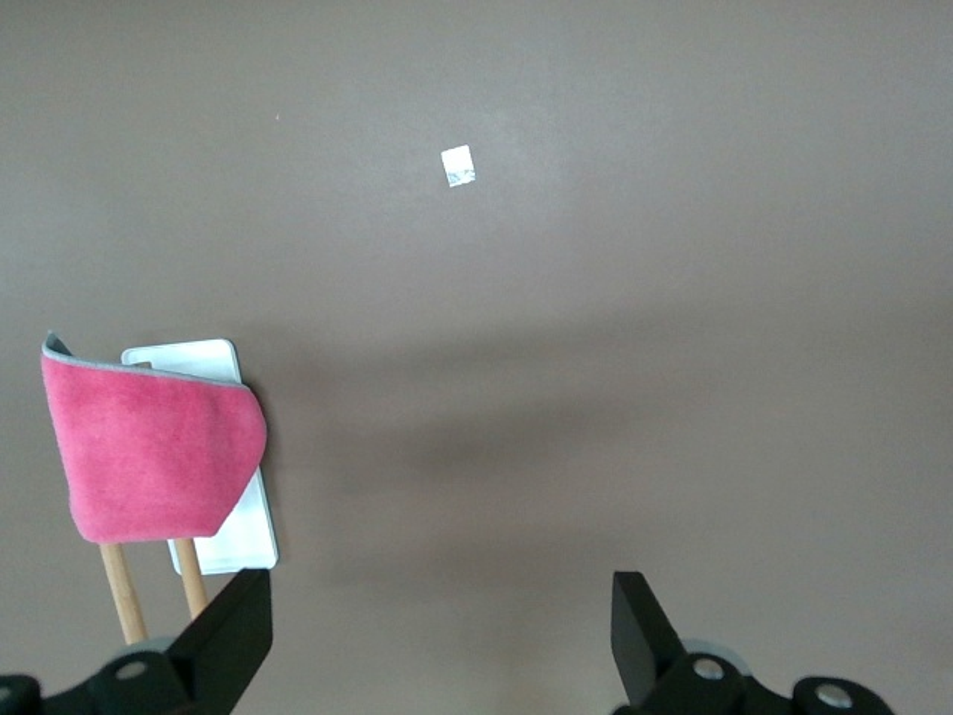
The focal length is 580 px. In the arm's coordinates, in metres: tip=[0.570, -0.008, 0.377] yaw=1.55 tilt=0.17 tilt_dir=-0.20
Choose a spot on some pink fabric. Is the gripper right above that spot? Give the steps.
Pink fabric: pixel (160, 447)
Spot straight below the gripper: (481, 327)
Error right in the picture ≈ -0.248 m
Error up in the picture ≈ -0.068 m
Picture right, in the arm's axes = (cos(yaw), sin(yaw)) = (cos(1.55), sin(1.55)) = (0.021, 1.000)
Picture up, in the arm's axes = (-sin(yaw), cos(yaw)) = (-1.000, 0.021)
Move = error right × picture right + error up × picture up = -0.248 × (0.021, 1.000) + (-0.068) × (-1.000, 0.021) = (0.063, -0.249) m
Goal = tip + move = (0.570, -0.008) + (0.063, -0.249) = (0.633, -0.257) m
Distance to move = √(0.063² + (-0.249)²) = 0.257 m
Lined up (within 0.02 m)? 0.257 ≥ 0.02, so no
